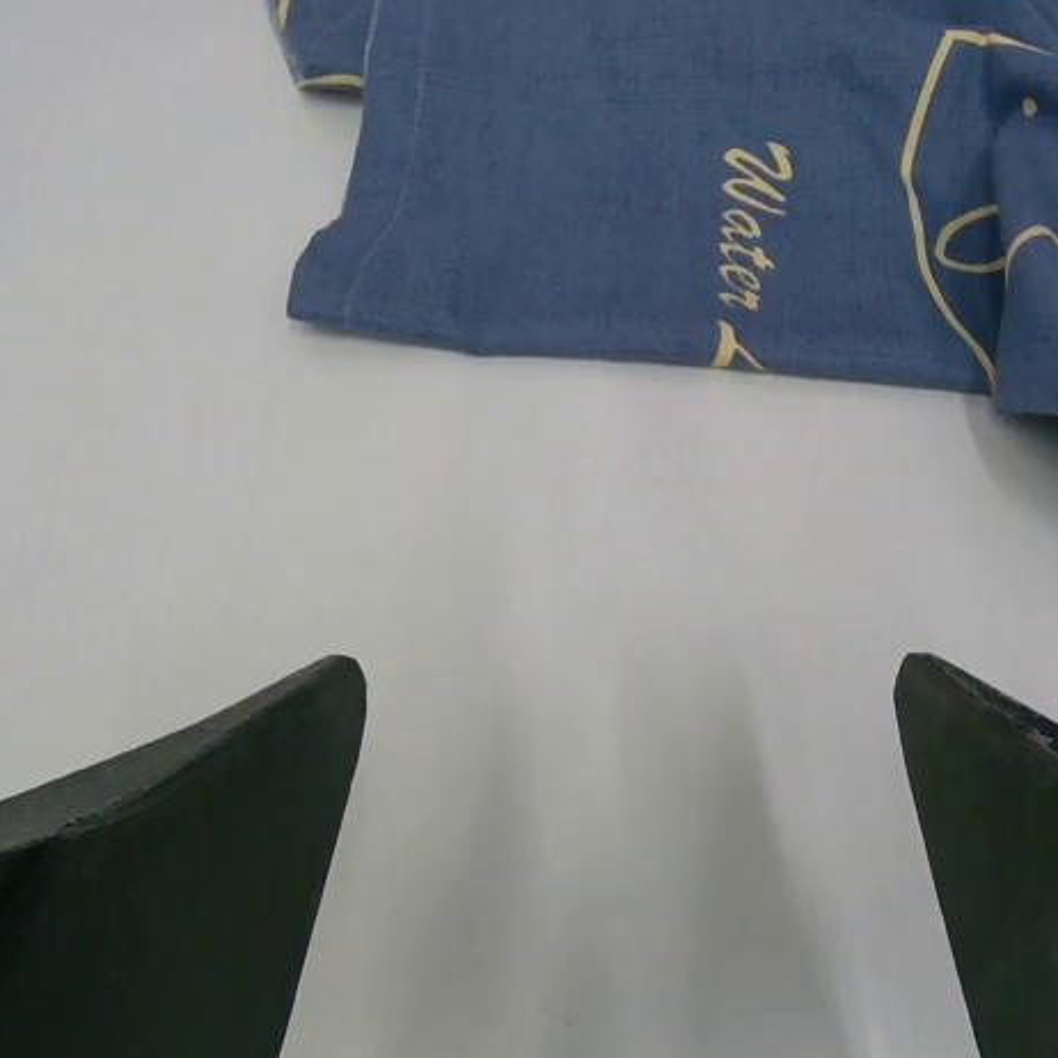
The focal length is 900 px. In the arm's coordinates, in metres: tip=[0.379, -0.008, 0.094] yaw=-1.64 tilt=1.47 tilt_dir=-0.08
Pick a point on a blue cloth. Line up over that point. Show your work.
Blue cloth: at (837, 184)
Going straight down, the gripper lands at: (624, 822)
Gap right in the picture: about 0.071 m
Gap up in the picture: about 0.216 m
Picture right, in the arm's axes = (cos(yaw), sin(yaw)) = (cos(-1.64), sin(-1.64)) = (-0.069, -0.998)
Picture up, in the arm's axes = (-sin(yaw), cos(yaw)) = (0.998, -0.069)
Move = gap right * picture right + gap up * picture up = 0.071 * (-0.069, -0.998) + 0.216 * (0.998, -0.069) = (0.211, -0.086) m
New position = tip + move = (0.379, -0.008) + (0.211, -0.086) = (0.590, -0.094) m
Distance to move = sqrt(0.211^2 + (-0.086)^2) = 0.228 m
Lined up before the move (within 0.02 m)? 0.228 >= 0.02, so no
